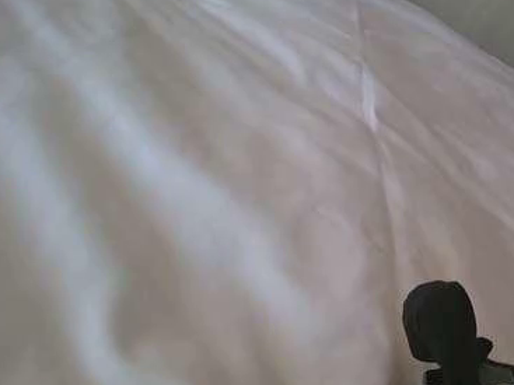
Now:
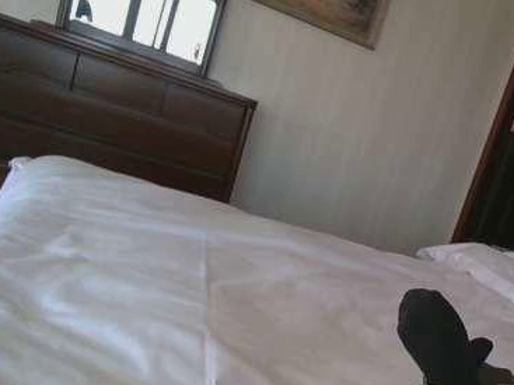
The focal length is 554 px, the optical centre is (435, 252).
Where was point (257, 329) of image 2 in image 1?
[410, 85]
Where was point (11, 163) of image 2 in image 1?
out of view
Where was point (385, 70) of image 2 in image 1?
out of view
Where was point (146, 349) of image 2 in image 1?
[298, 61]
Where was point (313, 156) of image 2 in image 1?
out of view
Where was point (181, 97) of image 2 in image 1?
out of view
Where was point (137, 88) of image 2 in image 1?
out of view
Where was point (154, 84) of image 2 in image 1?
out of view
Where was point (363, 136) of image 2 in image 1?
out of view
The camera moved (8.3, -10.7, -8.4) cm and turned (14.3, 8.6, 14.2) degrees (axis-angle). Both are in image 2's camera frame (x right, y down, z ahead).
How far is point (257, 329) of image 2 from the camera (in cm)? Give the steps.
Same point in image 1: (410, 85)
Lens distortion: small
With the camera's turn undone = (410, 85) rotated by (-14.3, -8.6, -14.2) degrees = (306, 246)
Shift in y = 246 − 329 = -83 px
Pixels from centre = 246 − 252 = -6 px
Depth = (focal length × move down − pixels from centre × move ahead) ÷ shift = (554 × (-10.7) − (-6) × (-8.4)) ÷ (-83) = (-5927.8 − 50.4) ÷ (-83) = -5978.2 ÷ (-83) = 72.0 cm
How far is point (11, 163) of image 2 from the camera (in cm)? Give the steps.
Same point in image 1: out of view, so can't triangulate
Depth by eye ≈ 125.0 cm
